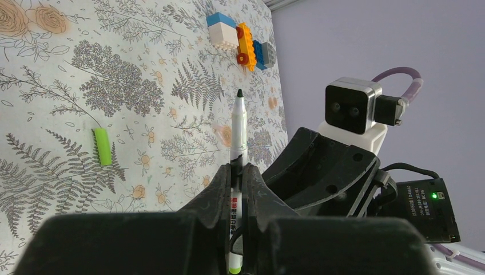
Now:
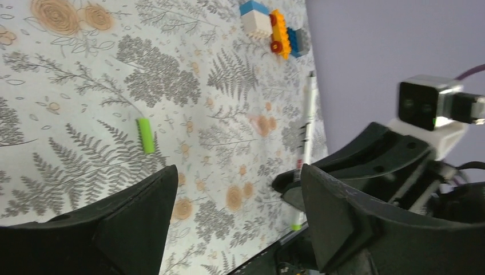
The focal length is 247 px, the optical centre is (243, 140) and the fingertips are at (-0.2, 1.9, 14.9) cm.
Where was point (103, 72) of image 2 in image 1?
[55, 78]
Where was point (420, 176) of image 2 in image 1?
[367, 188]
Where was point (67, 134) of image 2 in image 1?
[8, 145]
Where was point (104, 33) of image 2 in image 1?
[58, 37]
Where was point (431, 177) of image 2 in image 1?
[372, 185]
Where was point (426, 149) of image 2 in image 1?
[373, 160]
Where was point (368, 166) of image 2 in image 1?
[320, 187]
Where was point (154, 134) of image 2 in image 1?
[111, 145]
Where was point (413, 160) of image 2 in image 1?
[363, 174]
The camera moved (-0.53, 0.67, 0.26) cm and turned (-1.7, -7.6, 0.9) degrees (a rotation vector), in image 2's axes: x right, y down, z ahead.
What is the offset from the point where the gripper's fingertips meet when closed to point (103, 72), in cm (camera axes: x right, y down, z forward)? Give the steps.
Same point in image 1: (55, 78)
Lens distortion: small
Without the rotation = (55, 78) rotated by (1.7, 7.6, -0.9) degrees = (100, 78)
Parallax in y = 78 - 72 = 6 px, too small to triangulate
Depth ≈ 26.9 cm
Right of the camera ≈ -15.5 cm
Down from the camera ≈ -7.5 cm
Offset = (right, down, depth) - fingertips = (-15.5, -7.5, 26.9) - (-0.2, 1.9, 14.9) = (-15.3, -9.4, 12.0) cm
Between the fingers? no
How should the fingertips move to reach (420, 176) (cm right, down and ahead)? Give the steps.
Same point in image 1: (367, 188)
Lens distortion: small
Without the rotation = (367, 188) rotated by (1.7, 7.6, -0.9) degrees = (411, 182)
Parallax in x = 411 - 420 = -9 px, too small to triangulate
Depth ≈ 19.7 cm
Right of the camera ≈ 14.3 cm
Down from the camera ≈ 3.0 cm
Offset = (right, down, depth) - fingertips = (14.3, 3.0, 19.7) - (-0.2, 1.9, 14.9) = (14.5, 1.1, 4.8) cm
Between the fingers? no
